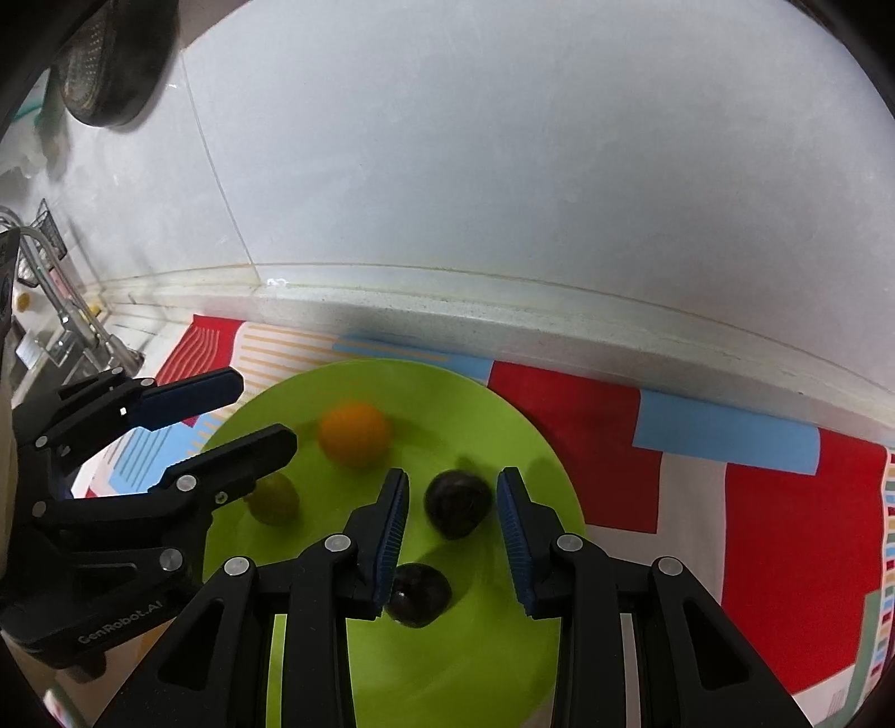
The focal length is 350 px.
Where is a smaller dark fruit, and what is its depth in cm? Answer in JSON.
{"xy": [418, 594], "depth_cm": 11.2}
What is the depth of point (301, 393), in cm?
18.9
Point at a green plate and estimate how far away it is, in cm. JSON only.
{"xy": [504, 672], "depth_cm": 9.9}
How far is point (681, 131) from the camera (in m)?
0.08
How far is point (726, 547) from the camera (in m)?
0.12
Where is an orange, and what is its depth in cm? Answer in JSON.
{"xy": [356, 434], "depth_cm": 15.9}
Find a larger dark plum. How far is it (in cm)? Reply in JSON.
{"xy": [459, 504], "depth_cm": 13.2}
